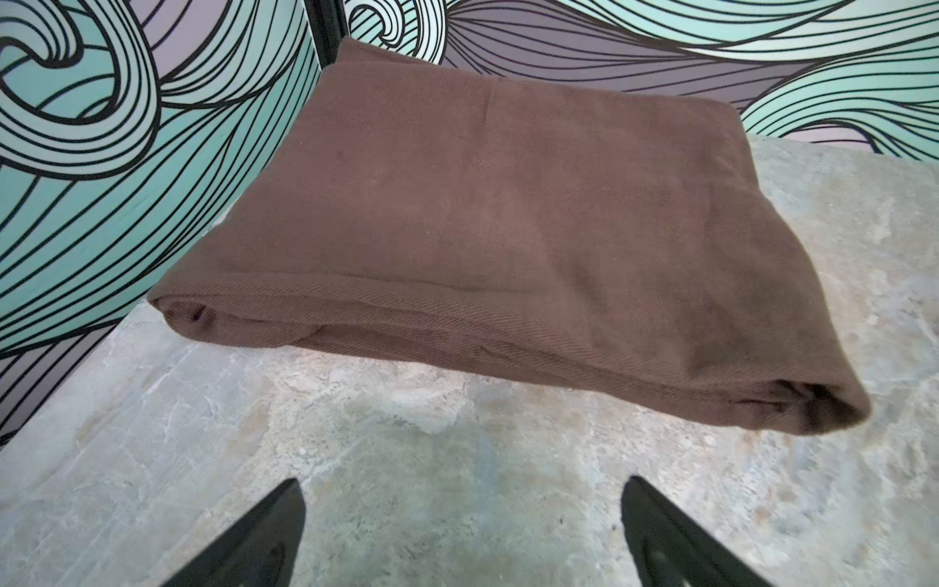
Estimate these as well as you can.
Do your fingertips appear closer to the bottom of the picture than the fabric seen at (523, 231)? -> yes
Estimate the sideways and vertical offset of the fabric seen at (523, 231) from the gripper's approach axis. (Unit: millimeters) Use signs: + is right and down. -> (40, -32)
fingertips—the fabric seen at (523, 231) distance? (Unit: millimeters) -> 149
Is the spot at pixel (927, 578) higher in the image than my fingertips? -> no
